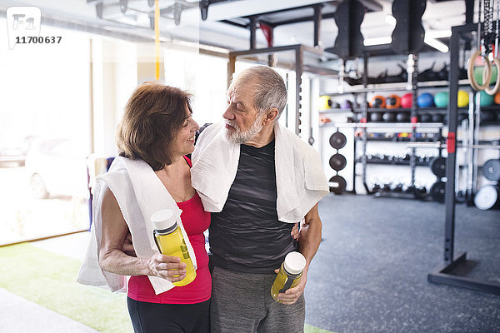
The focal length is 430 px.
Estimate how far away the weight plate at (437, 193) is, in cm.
756.6
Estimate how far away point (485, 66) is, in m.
3.387
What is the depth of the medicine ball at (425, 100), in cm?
785.5
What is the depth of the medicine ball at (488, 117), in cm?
741.4
